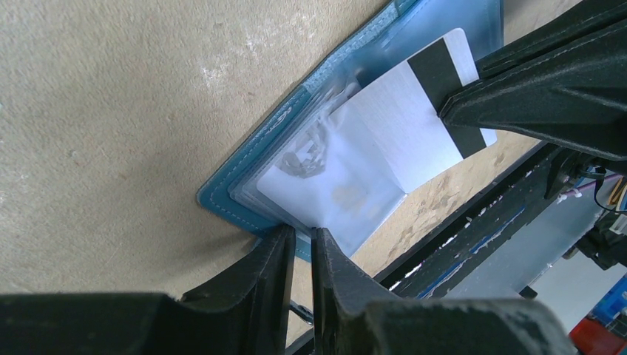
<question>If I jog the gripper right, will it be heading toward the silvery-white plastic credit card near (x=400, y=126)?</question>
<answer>yes</answer>
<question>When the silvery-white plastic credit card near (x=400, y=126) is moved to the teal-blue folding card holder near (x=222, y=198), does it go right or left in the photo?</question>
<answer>left</answer>
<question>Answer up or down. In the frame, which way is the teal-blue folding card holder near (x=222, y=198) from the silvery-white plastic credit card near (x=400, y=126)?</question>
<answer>down</answer>
